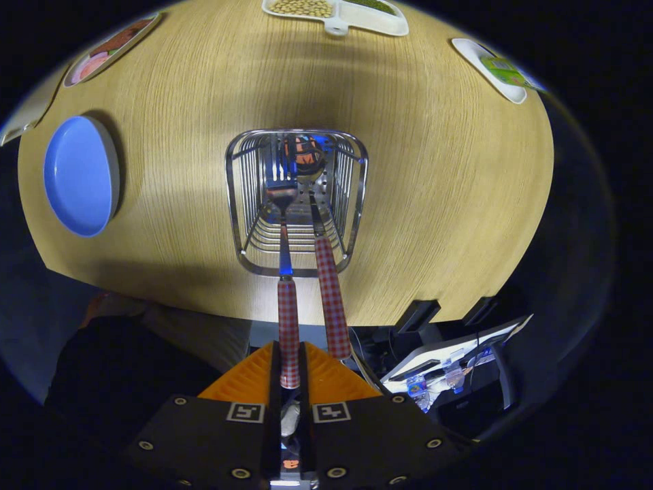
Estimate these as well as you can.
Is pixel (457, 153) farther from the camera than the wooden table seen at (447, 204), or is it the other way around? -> wooden table seen at (447, 204)
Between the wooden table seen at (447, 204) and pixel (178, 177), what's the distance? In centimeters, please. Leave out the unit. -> 29.7
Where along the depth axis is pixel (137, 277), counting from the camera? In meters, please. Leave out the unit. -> 0.269
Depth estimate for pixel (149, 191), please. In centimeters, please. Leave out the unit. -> 19.1
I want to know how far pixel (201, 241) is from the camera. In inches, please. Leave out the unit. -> 9.4
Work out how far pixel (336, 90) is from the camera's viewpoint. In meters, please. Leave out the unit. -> 0.152
